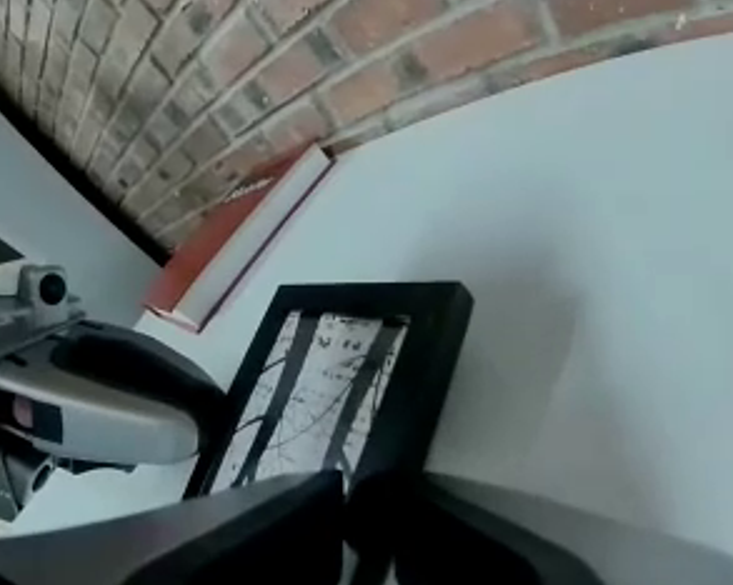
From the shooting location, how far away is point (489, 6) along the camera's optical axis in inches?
9.90

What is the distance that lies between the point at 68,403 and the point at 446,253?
0.199 meters

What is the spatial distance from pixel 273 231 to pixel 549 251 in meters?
0.287

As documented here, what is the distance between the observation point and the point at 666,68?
0.193 metres

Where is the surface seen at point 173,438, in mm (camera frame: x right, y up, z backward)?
(-85, -65, -152)

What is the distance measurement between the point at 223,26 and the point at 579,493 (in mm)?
494

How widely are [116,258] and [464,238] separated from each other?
34.69 inches

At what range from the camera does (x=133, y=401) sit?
149 mm

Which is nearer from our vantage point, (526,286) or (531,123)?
(526,286)

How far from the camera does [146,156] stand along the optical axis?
635mm

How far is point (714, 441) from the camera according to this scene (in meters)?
0.082

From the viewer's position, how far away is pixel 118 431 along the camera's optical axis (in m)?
0.144

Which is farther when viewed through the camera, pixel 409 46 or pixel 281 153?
pixel 281 153

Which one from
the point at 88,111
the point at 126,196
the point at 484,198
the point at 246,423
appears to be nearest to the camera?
the point at 246,423

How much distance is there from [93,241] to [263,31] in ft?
2.251

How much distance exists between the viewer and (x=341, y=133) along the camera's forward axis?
0.425 m

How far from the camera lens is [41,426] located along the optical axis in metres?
0.133

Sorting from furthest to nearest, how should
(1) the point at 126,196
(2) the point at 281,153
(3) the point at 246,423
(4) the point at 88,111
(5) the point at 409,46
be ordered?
1. (1) the point at 126,196
2. (4) the point at 88,111
3. (2) the point at 281,153
4. (5) the point at 409,46
5. (3) the point at 246,423

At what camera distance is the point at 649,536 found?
0.257 feet

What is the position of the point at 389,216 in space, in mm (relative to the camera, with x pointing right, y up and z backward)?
(16, 56, -273)

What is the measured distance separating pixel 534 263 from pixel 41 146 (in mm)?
1197

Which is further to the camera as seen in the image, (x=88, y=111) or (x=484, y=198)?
(x=88, y=111)

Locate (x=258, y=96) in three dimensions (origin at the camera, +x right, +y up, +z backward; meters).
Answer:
(-0.132, 0.239, -0.426)
